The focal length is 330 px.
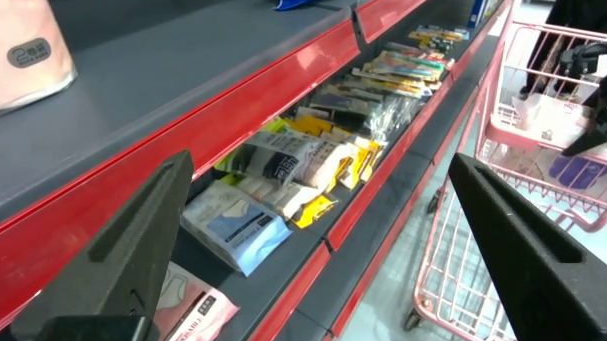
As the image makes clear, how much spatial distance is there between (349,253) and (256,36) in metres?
0.849

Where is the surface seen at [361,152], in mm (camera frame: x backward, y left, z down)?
(-767, -133, -41)

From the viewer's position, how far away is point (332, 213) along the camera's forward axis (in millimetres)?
702

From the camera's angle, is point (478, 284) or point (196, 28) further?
point (478, 284)

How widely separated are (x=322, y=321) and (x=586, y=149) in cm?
71.5

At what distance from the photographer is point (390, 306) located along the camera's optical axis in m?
1.068

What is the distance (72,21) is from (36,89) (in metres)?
0.176

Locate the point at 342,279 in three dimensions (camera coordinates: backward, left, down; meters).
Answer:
(-0.977, -0.115, 0.328)

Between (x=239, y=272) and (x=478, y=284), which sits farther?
(x=478, y=284)

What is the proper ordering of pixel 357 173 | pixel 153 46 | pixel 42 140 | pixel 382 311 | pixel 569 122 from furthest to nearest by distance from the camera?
pixel 382 311 → pixel 357 173 → pixel 569 122 → pixel 153 46 → pixel 42 140

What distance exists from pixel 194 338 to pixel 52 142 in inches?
15.67

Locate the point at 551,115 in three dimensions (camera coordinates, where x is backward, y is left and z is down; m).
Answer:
(-0.540, -0.404, -0.090)

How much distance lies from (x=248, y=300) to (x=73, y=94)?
17.25 inches

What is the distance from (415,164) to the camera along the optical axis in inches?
52.56

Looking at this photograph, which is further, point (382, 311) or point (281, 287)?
point (382, 311)

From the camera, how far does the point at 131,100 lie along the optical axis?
22.0 cm

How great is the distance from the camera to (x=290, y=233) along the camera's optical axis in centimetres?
64.0

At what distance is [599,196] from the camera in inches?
21.84

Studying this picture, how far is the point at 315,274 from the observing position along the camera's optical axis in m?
0.634

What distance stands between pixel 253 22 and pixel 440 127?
1344 millimetres

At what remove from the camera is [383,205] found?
1171mm

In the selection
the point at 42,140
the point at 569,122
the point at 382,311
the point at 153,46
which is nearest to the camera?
the point at 42,140

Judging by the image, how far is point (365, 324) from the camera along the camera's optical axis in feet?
3.352
